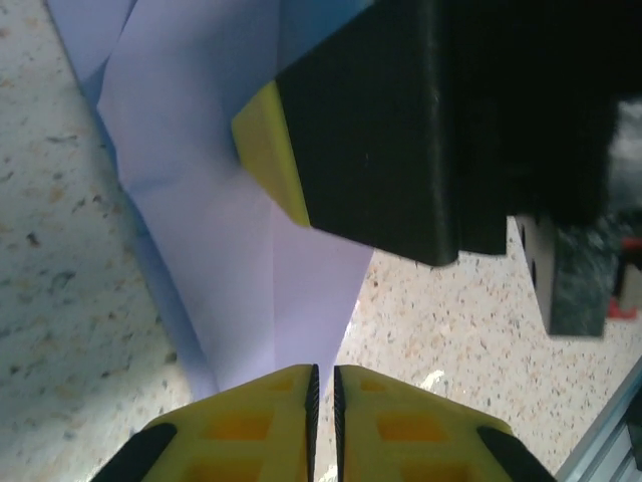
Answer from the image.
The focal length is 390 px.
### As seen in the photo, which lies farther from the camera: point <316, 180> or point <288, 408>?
point <316, 180>

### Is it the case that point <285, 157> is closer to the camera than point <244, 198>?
yes

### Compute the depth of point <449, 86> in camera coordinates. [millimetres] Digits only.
72

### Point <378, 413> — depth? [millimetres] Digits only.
67

